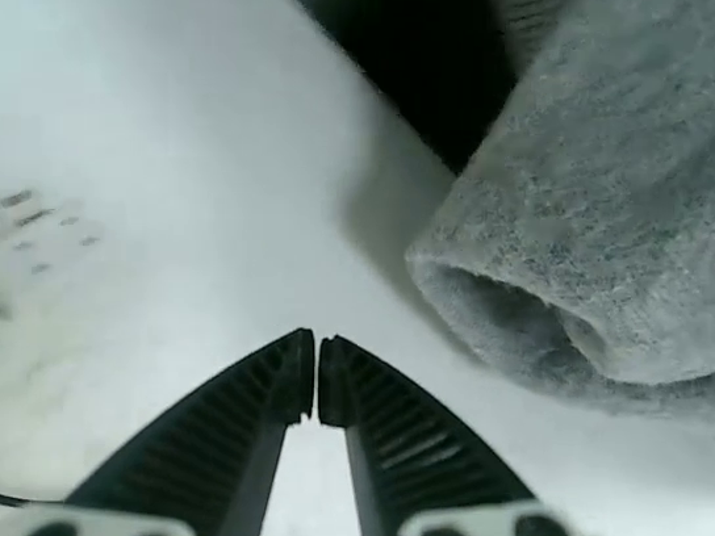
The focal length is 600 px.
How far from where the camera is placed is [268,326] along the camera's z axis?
0.301 m

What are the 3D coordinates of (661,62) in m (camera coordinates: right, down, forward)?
(0.103, -0.070, 0.207)

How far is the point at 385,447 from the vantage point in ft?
0.316

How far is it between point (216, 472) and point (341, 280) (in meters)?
0.245

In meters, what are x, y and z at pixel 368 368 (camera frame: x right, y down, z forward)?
(0.002, 0.020, 0.122)

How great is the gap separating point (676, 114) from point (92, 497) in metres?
0.209

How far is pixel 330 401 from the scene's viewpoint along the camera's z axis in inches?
4.84

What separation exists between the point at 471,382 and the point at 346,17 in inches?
10.87

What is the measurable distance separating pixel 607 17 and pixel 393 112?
8.38 inches

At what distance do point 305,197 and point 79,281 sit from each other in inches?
5.23

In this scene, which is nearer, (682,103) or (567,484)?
(682,103)

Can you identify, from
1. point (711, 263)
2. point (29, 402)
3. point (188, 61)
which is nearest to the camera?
point (711, 263)

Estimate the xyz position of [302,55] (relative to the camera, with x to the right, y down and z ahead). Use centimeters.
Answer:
(-3.7, -14.4, 40.2)

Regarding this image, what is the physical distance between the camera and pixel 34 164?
11.47 inches

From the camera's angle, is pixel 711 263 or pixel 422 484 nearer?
pixel 422 484

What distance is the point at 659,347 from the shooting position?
21.6 cm

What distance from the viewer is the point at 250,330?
296mm

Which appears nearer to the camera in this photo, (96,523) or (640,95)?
(96,523)

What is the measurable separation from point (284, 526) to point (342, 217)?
17.1 centimetres

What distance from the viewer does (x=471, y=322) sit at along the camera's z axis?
0.297 meters

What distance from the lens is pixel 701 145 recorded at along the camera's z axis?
203 mm

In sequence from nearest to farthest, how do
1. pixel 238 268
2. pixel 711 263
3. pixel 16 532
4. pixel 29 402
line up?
1. pixel 16 532
2. pixel 711 263
3. pixel 29 402
4. pixel 238 268

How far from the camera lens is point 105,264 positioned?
283mm
